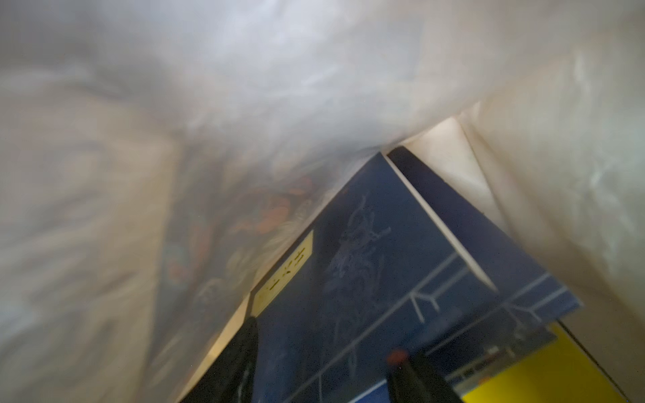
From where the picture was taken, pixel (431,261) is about 8.1 cm away.
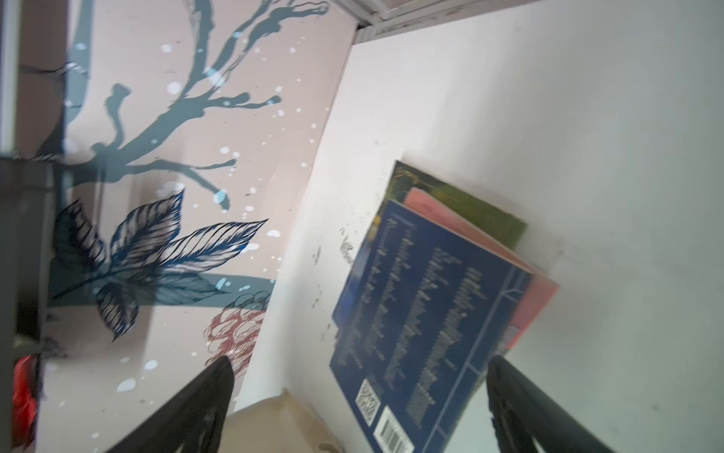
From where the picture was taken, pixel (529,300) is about 15.0 cm away.
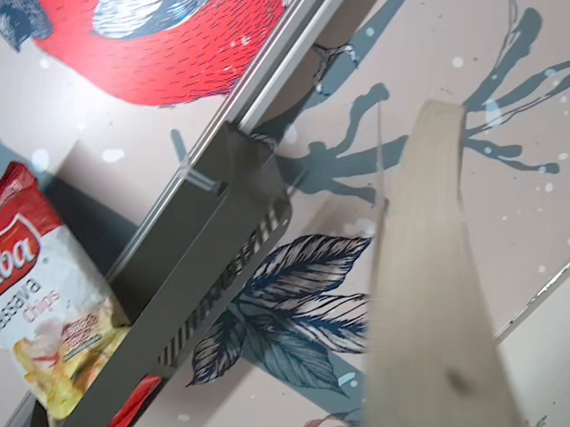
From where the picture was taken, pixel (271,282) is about 63.0 cm away.
